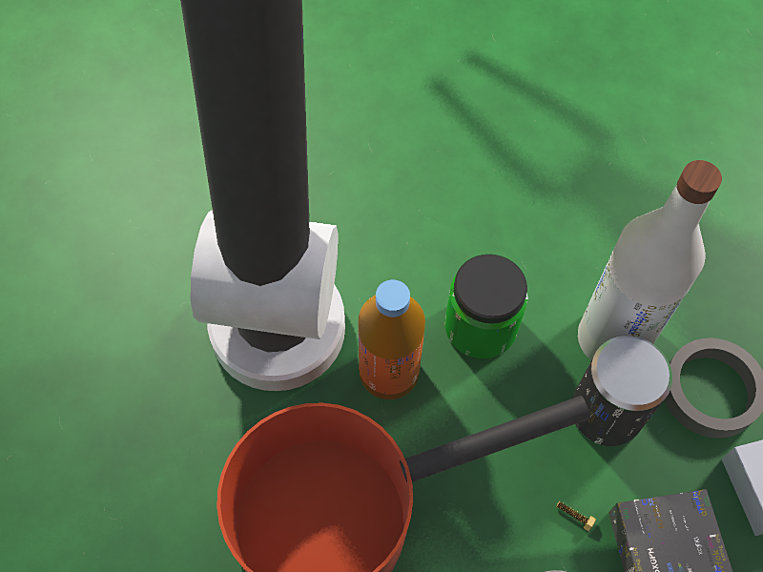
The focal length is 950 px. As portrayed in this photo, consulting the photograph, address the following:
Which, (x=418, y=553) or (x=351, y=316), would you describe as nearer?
(x=418, y=553)

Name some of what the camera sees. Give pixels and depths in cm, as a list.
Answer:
- bottle (390,341): 85.4 cm

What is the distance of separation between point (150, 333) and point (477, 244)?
1.201 ft

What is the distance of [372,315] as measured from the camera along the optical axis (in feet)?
2.792

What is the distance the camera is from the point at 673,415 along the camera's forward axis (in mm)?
961

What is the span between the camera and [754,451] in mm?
906

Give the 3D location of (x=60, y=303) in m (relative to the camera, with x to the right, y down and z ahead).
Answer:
(-0.342, 0.019, 1.014)

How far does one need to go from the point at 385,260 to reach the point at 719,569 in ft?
1.485

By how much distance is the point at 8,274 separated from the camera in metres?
1.029

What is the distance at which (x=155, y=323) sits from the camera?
100.4 cm

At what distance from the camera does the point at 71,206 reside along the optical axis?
1.070 meters

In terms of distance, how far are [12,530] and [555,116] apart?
74.5cm

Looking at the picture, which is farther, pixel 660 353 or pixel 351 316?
pixel 351 316

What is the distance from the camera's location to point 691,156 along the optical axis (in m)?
1.112

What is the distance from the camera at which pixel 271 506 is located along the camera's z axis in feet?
2.991

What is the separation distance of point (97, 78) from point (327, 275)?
1.552 feet

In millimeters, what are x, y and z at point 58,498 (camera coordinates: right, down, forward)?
(-311, 205, 917)

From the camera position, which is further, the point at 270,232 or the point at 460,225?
the point at 460,225
